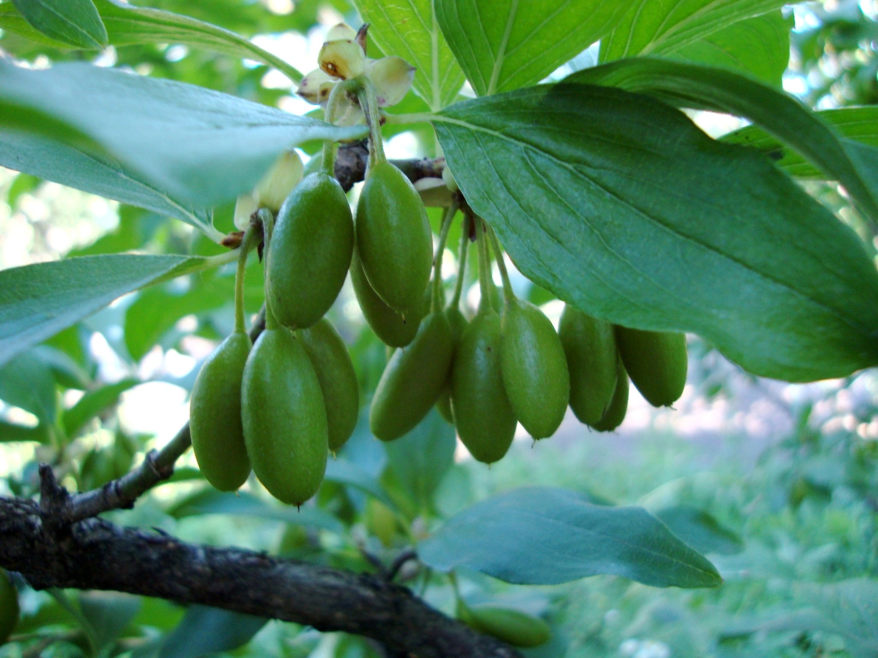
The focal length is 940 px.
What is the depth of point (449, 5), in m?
0.095
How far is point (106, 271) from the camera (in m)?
0.095
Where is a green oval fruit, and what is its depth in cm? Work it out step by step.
Position in the image: (284, 417)
Opposite edges: (272, 329), (297, 504)
Span in the image = √((297 − 272)² + (504 − 329)²) = 177 px
Actual span ≈ 1.7 cm
Depth = focal length × actual span ÷ span in the image = 940 × 1.7 ÷ 177 = 9.0 cm
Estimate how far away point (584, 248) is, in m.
0.088
